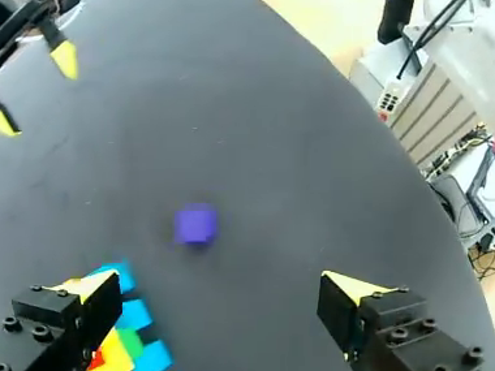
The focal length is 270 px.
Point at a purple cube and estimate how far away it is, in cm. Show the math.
Location: (196, 221)
Edge pixels: (196, 205), (196, 244)
Apparent size = 244 - 205 = 39 px
Actual size ≈ 3.6 cm
Distance = focal length * actual size / apparent size = 270 * 3.6 / 39 = 24.9 cm
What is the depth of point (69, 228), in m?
0.309
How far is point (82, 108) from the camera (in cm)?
36.6
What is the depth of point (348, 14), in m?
1.274
